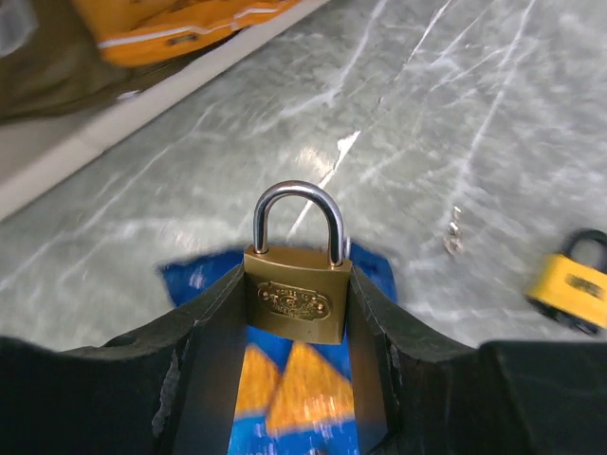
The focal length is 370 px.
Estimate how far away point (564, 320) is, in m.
0.254
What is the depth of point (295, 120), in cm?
28.7
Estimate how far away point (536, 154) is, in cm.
26.9
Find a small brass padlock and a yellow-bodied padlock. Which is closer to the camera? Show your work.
Small brass padlock: pixel (296, 284), depth ≈ 12.7 cm
Yellow-bodied padlock: pixel (570, 289), depth ≈ 24.7 cm
Depths: 12.7 < 24.7
Closer: small brass padlock
